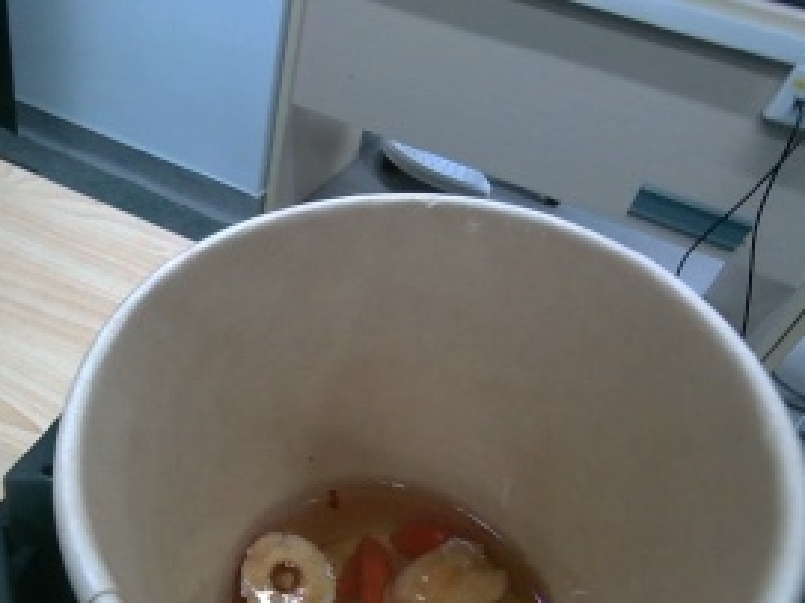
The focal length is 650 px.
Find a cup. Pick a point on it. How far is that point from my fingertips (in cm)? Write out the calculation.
Where the fingertips would meet: pixel (376, 394), depth ≈ 11.2 cm
Cup: pixel (429, 343), depth ≈ 11.9 cm
Ahead = object depth - fingertip depth = 11.9 - 11.2 = 0.7 cm
Right of the fingertips ≈ 1.0 cm
Down from the fingertips ≈ -0.9 cm
Total distance = sqrt(ahead^2 + right^2 + down^2) = sqrt(0.7^2 + 1.0^2 + (-0.9)^2) = 1.5 cm
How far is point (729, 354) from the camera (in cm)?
7.5
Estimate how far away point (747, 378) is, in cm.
7.3
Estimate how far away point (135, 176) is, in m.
1.710
